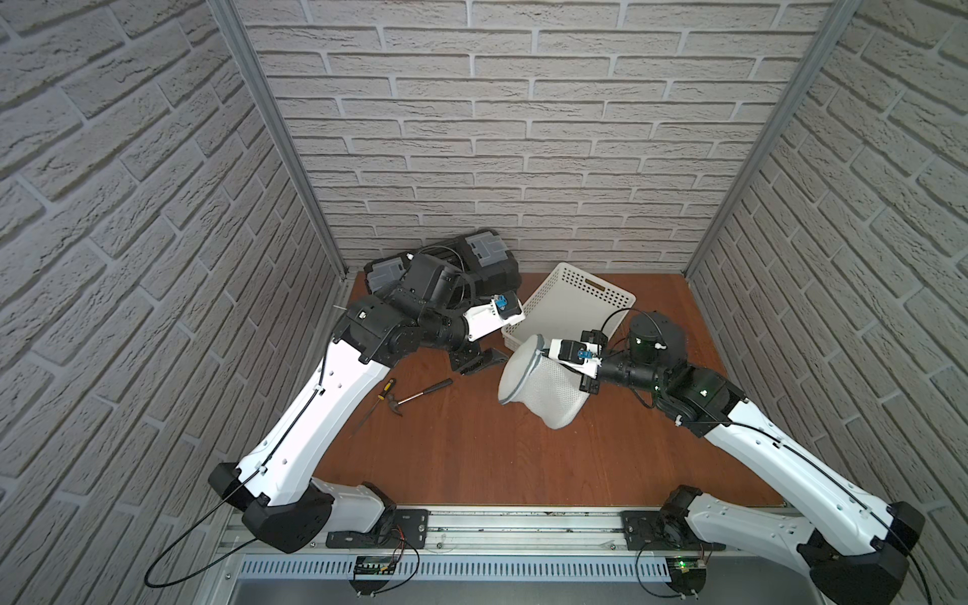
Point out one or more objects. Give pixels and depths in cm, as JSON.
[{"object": "black handled hammer", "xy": [392, 402], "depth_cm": 92.5}]
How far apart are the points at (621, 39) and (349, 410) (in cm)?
86.7
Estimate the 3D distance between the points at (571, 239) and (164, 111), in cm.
97.9
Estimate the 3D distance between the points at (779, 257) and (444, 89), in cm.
88.1
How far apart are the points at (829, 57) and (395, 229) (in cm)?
110.9
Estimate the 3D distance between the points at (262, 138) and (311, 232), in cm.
29.0
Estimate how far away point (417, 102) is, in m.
0.85
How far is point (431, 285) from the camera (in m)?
0.47
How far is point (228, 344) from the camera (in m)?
0.74
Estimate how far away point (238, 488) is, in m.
0.38
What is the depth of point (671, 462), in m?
0.85
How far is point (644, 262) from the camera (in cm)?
125.2
